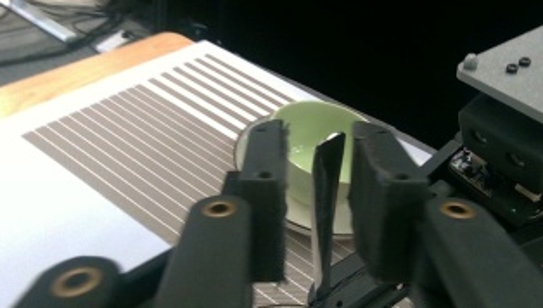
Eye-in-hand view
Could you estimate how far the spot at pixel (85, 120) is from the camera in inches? 16.5 in
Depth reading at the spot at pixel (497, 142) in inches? 5.8 in
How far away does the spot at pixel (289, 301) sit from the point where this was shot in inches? 12.0 in
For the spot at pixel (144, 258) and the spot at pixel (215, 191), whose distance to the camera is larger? the spot at pixel (215, 191)
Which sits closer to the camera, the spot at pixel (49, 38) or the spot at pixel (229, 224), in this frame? the spot at pixel (229, 224)
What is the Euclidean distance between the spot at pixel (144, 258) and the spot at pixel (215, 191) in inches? 3.8 in
